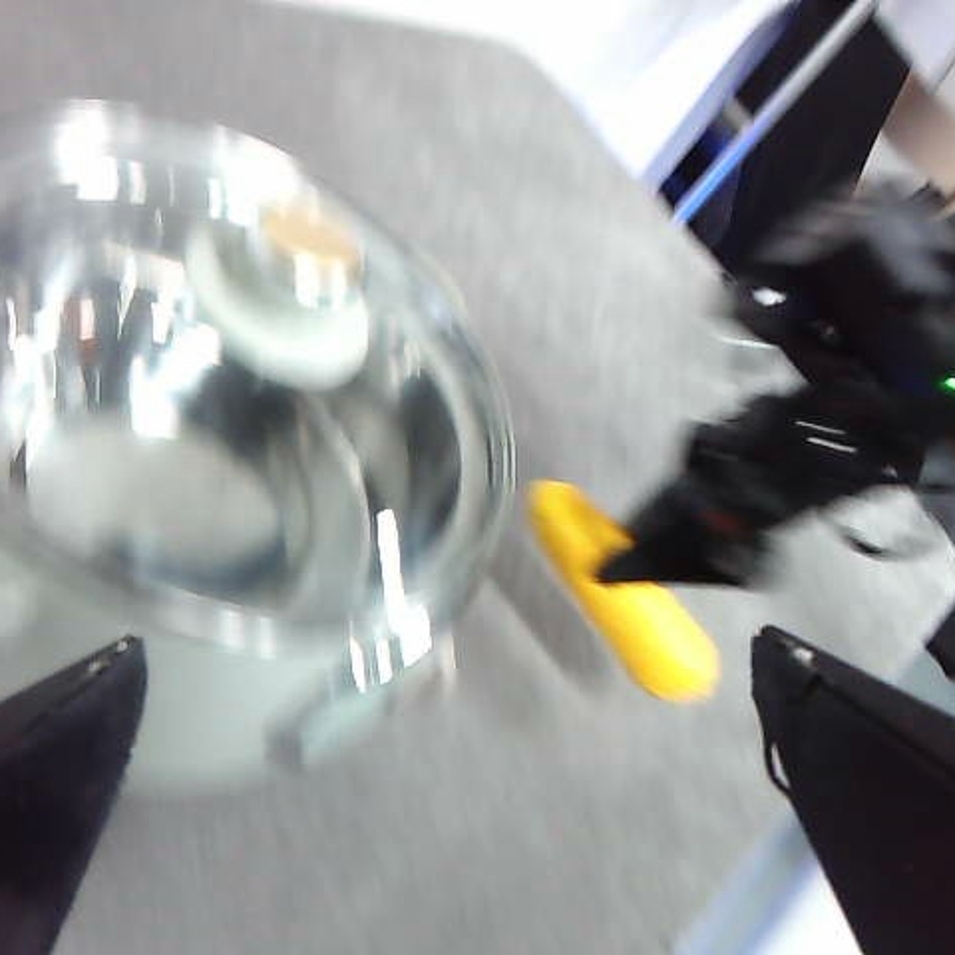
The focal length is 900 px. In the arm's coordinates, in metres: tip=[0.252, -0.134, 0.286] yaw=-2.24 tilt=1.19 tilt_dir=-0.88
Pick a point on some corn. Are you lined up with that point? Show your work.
Corn: at (625, 593)
Where the gripper would land, going straight down: below the image
Offset right in the image ≈ 0.205 m
Offset up in the image ≈ 0.217 m
Image right, in the arm's axes = (cos(yaw), sin(yaw)) = (cos(-2.24), sin(-2.24)) = (-0.620, -0.784)
Image up, in the arm's axes = (-sin(yaw), cos(yaw)) = (0.784, -0.620)
Move = offset right · image right + offset up · image up = 0.205 · (-0.620, -0.784) + 0.217 · (0.784, -0.620) = (0.043, -0.295) m
Target = tip + move = (0.252, -0.134) + (0.043, -0.295) = (0.295, -0.429) m
Length of the move = √(0.043² + (-0.295)²) = 0.298 m
Lined up (within 0.02 m)? 0.298 ≥ 0.02, so no
